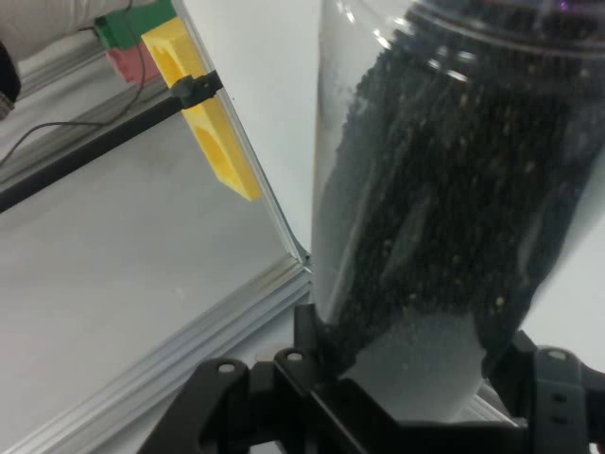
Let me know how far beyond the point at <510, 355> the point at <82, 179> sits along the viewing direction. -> 137.4cm
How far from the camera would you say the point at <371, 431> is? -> 10.0cm
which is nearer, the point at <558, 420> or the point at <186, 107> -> The point at <558, 420>
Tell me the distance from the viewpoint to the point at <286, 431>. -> 13.4cm
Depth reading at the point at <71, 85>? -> 228.3cm
